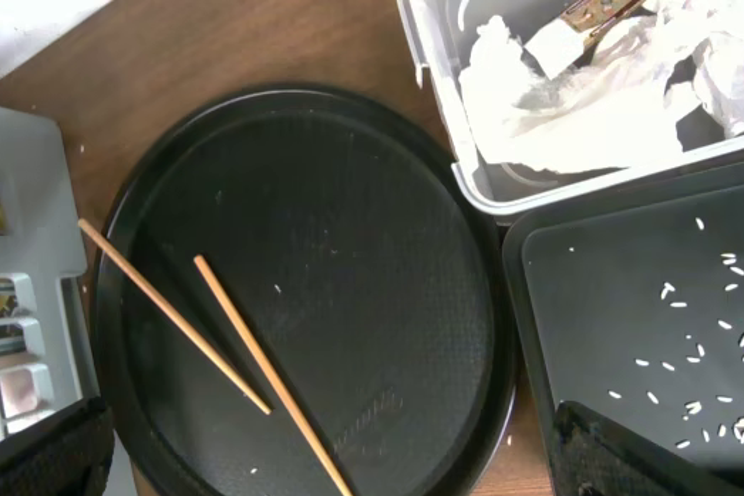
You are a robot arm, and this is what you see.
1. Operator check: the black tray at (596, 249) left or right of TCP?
right
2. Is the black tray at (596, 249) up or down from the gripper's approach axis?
down
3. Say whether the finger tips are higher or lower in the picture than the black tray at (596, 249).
lower
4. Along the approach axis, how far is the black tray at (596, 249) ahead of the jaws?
18 centimetres
